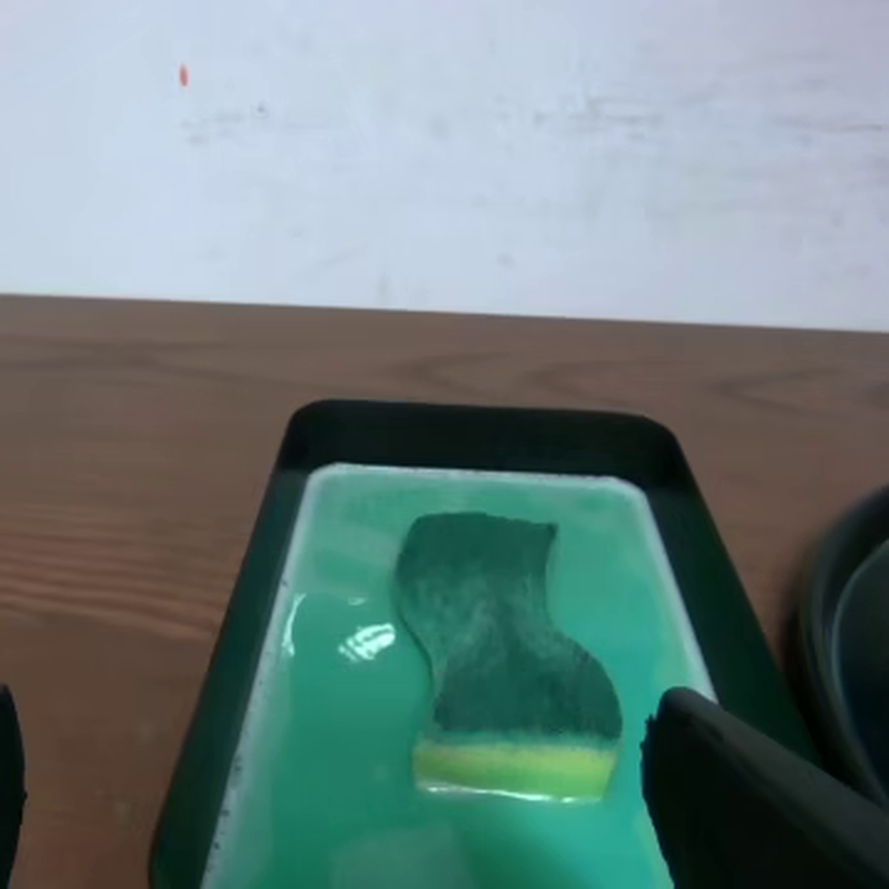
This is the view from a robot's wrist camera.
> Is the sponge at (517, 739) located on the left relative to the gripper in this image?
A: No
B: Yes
A: No
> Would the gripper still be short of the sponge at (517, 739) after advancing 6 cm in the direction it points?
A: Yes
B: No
A: Yes
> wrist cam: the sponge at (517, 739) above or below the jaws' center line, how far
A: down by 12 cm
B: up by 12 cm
A: down by 12 cm
